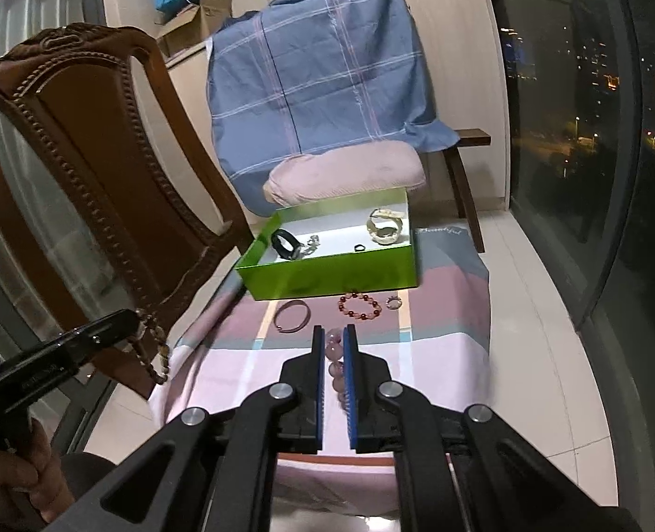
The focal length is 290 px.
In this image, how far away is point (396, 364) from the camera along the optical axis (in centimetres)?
31.5

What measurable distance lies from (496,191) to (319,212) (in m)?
1.056

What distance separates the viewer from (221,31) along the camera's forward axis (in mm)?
939

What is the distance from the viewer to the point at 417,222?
4.343 feet

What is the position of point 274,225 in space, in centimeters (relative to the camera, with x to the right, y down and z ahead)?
(-11.0, -8.3, 58.6)

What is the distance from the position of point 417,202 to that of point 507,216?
1.540 ft

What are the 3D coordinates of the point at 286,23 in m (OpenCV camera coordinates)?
(-0.179, -0.997, 0.867)

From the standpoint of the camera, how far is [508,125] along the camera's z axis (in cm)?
97.8

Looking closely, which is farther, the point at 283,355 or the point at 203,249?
the point at 203,249

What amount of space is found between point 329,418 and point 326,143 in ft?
3.467

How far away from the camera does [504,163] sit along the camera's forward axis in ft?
3.594

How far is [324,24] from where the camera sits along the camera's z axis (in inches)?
33.72

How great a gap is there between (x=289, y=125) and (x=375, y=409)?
1.228 meters

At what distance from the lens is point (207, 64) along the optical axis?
3.446 ft

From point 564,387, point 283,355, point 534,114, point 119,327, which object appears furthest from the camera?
point 534,114

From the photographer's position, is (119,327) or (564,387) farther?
(564,387)

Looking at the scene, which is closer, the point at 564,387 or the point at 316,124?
the point at 564,387

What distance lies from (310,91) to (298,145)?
24.1 cm

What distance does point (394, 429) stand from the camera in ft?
0.212

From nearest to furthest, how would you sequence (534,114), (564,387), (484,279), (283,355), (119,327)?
(119,327)
(283,355)
(484,279)
(564,387)
(534,114)

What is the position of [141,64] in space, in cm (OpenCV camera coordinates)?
(-36.9, -39.2, 37.0)

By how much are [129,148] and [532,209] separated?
4.457 ft

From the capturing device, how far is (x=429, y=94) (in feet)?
3.166
